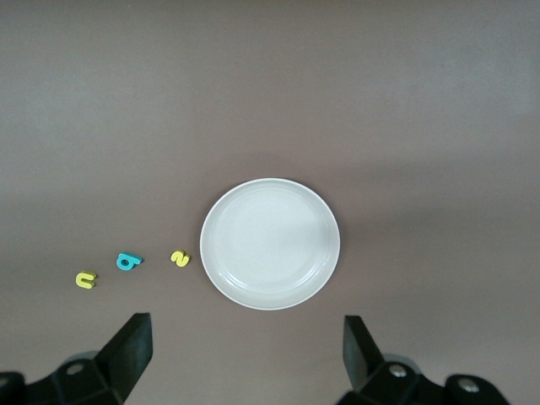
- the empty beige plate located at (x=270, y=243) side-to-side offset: 0.4 in to the right
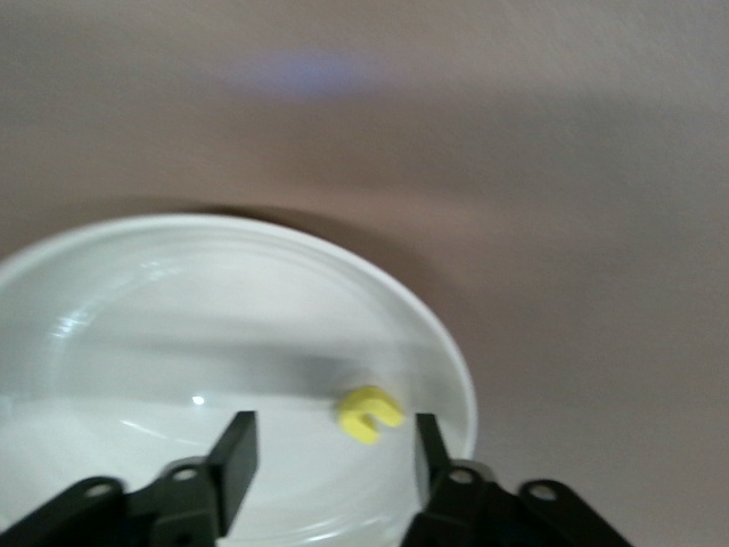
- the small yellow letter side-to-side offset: 0.5 in to the right
